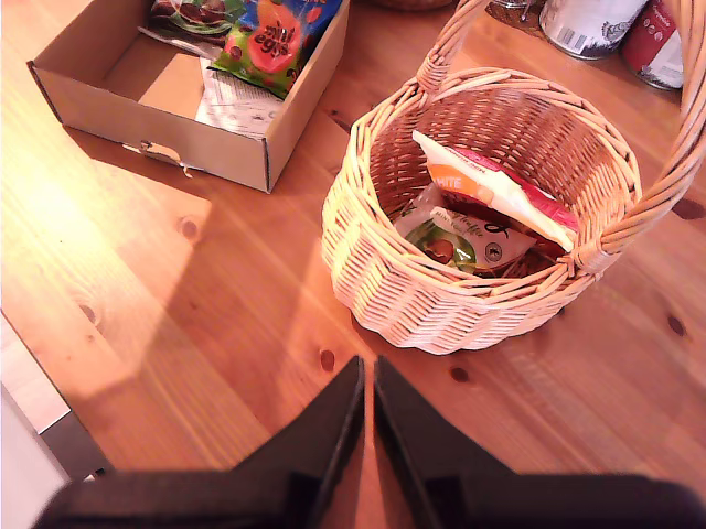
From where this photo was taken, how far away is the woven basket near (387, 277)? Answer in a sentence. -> Looking through the camera, the woven basket near (387, 277) is about 30.3 centimetres away.
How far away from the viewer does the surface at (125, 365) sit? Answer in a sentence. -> Looking through the camera, the surface at (125, 365) is about 36.0 centimetres away.
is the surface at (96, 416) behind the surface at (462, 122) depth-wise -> Nope.
